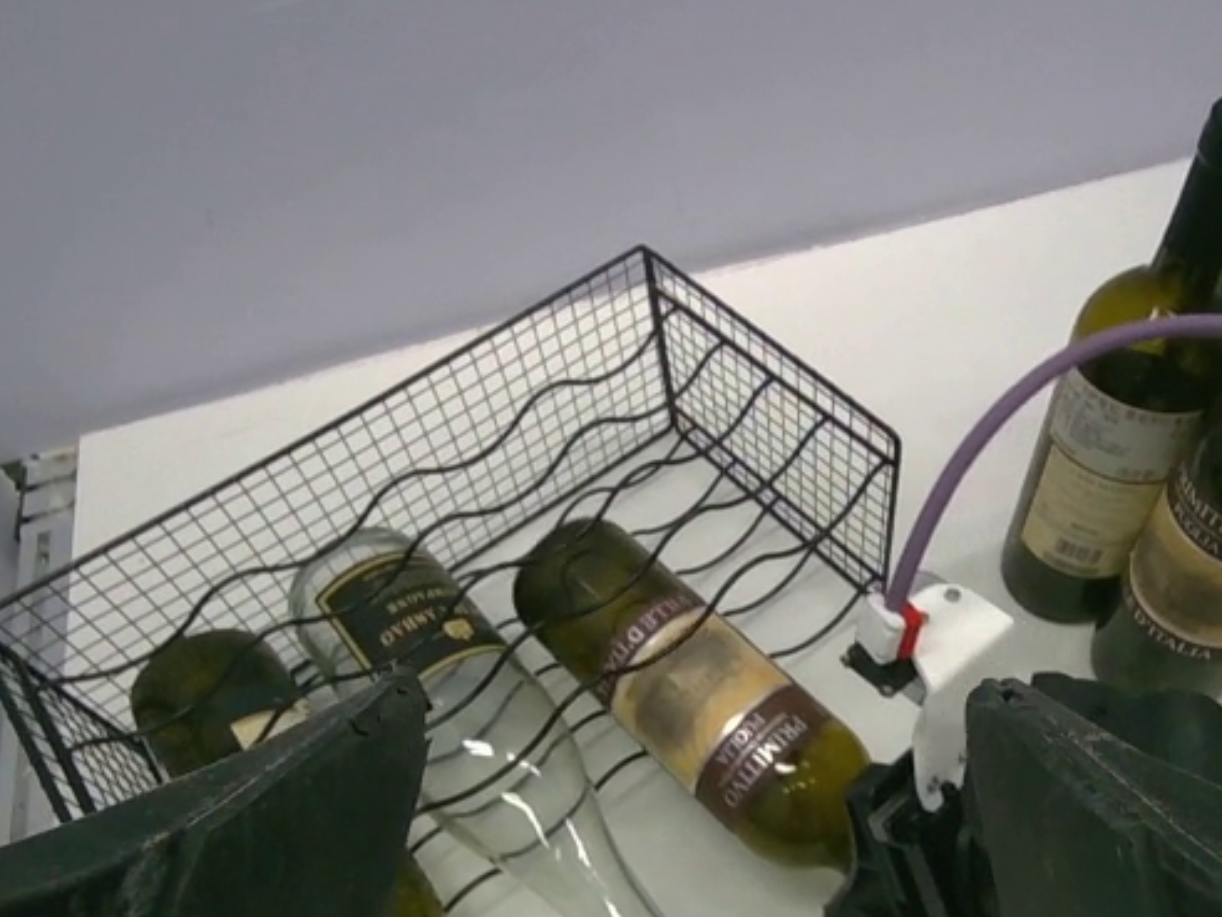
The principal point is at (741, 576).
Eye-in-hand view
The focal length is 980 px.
Output the position of the wine bottle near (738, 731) relative to the camera: x, y, z in cm, axes x right, y down, z forward. -> (-0.1, 7.0, 43.8)
Provide the 3D position vector of the brown label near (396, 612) in the camera's frame, axes x right, y down, z forward, in cm. -> (-16.9, 1.8, 47.5)
